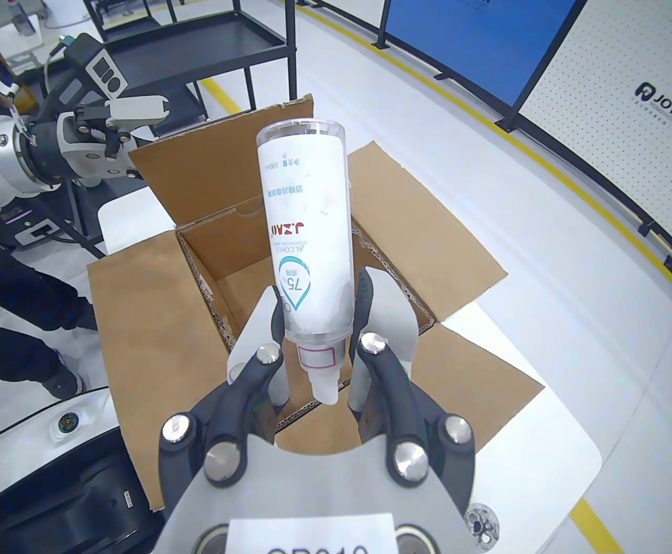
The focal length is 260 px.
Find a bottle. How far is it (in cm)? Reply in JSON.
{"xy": [302, 155], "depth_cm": 8.9}
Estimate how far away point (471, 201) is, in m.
1.532
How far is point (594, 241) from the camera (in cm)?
145.9
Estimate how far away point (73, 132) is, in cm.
21.3
